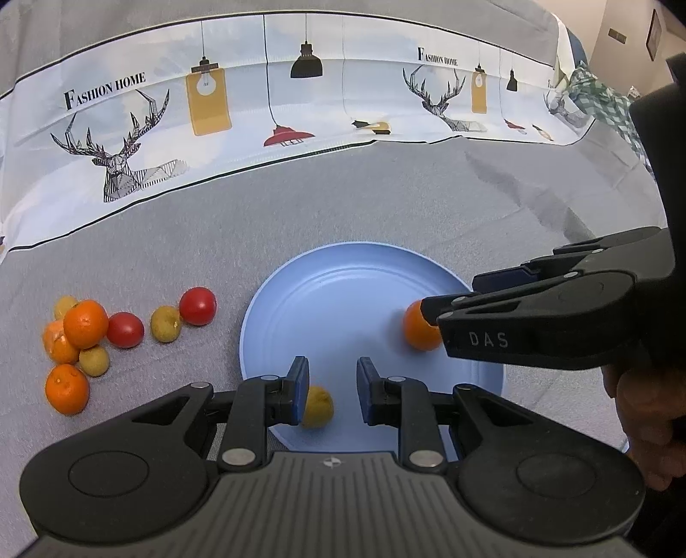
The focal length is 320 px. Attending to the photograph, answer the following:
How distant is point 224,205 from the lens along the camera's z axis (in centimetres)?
33.0

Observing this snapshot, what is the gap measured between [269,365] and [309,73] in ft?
1.547

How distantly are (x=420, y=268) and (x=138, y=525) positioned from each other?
0.275 m

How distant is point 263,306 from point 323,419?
9.5 centimetres

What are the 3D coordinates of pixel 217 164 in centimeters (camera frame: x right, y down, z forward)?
(-15.6, -16.2, 37.9)

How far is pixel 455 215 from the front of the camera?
0.372 meters

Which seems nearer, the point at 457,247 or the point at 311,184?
the point at 457,247

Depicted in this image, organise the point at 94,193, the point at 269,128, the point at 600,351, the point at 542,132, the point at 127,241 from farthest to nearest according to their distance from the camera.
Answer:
1. the point at 542,132
2. the point at 269,128
3. the point at 94,193
4. the point at 127,241
5. the point at 600,351

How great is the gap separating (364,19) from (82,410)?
2.165 feet

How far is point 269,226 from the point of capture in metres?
0.319

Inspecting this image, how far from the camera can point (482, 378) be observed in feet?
0.739

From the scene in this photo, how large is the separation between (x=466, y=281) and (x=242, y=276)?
8.60 inches

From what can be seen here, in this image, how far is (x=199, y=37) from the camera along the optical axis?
328 mm

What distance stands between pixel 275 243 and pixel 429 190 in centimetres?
22.0

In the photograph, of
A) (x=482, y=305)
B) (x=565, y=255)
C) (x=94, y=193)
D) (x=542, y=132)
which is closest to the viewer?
(x=482, y=305)

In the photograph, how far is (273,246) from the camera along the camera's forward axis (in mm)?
304

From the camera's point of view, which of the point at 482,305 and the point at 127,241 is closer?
the point at 482,305

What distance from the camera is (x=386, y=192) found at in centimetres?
37.9

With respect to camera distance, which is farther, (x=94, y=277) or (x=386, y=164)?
(x=386, y=164)

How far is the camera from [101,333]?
18.6 centimetres

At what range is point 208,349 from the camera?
0.232 m

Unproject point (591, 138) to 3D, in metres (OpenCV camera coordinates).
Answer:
(0.812, -0.470, 0.683)

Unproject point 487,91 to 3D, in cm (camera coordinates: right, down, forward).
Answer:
(38.6, -49.7, 63.1)
